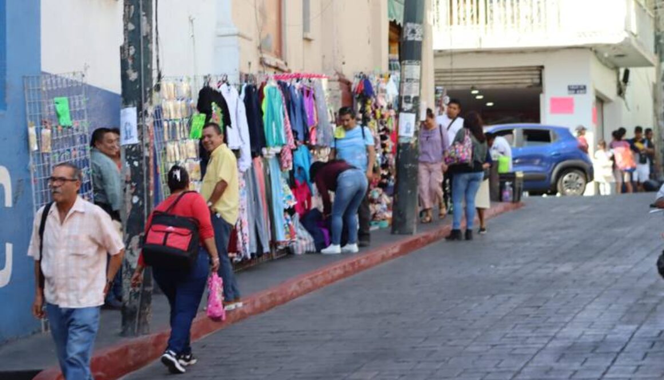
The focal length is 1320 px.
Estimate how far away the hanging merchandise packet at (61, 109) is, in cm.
1163.3
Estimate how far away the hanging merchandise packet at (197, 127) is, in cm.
1401.6
